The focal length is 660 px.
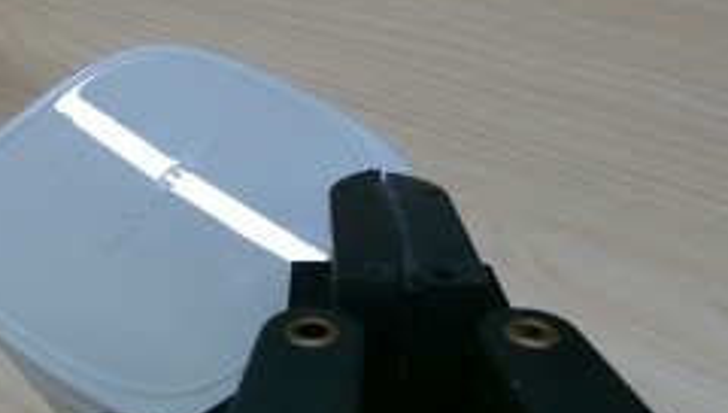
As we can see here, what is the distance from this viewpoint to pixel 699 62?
1.088 ft

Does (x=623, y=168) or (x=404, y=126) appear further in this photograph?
(x=404, y=126)

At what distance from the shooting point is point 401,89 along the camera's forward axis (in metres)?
0.32

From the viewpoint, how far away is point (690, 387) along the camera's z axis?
0.22 metres

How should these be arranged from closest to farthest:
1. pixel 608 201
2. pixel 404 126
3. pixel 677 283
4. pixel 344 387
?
pixel 344 387, pixel 677 283, pixel 608 201, pixel 404 126

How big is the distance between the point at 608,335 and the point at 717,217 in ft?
0.25

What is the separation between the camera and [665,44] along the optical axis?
0.34m

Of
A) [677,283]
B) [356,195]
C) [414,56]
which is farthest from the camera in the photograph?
[414,56]

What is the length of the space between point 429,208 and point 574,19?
0.965 ft

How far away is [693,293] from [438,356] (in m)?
0.20

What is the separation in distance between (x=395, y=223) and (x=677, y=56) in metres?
0.29

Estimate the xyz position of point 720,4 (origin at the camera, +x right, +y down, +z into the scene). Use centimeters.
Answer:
(19.2, -10.9, 36.2)

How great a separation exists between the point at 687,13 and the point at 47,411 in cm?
35.7

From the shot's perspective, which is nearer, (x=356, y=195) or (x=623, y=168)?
(x=356, y=195)

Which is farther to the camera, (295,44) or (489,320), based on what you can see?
(295,44)

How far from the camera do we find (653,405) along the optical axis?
22.0 centimetres

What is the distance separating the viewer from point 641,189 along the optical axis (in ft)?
0.92

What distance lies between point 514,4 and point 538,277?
0.18 metres

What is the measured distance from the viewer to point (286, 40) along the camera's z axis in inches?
13.87

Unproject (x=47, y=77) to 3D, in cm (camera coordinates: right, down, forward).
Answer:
(-16.8, -6.8, 33.8)

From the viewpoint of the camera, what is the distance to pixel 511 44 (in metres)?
0.34

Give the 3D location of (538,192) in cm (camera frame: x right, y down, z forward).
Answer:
(7.2, -0.6, 27.9)

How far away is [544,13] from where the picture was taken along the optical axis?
362mm
